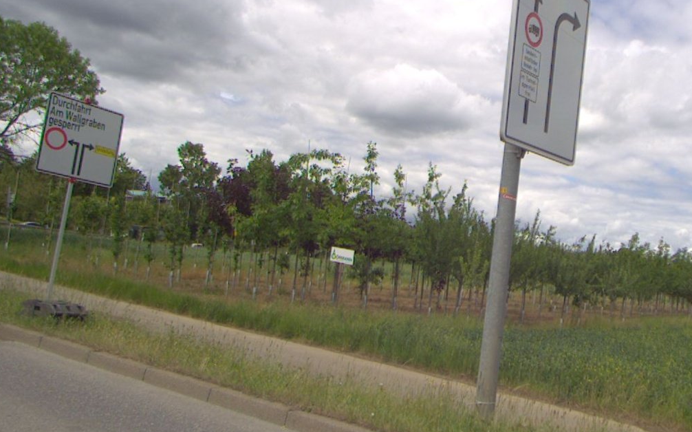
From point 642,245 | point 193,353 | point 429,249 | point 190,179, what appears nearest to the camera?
point 193,353

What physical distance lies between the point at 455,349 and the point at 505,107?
934 cm

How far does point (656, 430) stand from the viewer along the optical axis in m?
10.4

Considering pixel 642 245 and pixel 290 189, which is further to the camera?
pixel 642 245

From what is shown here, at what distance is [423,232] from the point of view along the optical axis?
25.2 m

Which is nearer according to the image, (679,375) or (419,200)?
(679,375)

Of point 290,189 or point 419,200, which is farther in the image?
point 419,200

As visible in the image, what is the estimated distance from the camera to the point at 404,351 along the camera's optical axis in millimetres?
14700

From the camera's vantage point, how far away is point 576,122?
645 cm

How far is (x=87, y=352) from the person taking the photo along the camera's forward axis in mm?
7973

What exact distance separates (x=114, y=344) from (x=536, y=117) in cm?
523

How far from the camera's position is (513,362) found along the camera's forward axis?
13.8m

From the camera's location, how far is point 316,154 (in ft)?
78.7

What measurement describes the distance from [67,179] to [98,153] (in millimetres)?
598

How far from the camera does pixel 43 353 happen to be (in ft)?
27.2

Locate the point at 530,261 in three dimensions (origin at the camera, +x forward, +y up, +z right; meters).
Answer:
(31.18, -2.04, 8.71)

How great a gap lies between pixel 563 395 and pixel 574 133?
23.5 ft

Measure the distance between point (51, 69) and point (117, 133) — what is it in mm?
31637

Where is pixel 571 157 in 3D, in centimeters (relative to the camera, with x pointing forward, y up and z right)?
(643, 57, 220)

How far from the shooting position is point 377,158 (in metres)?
26.8

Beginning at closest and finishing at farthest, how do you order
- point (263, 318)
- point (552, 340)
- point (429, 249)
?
1. point (263, 318)
2. point (552, 340)
3. point (429, 249)

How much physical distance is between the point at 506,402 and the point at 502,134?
23.5ft

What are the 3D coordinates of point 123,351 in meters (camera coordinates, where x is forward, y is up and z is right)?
(7.82, -1.43, -2.36)
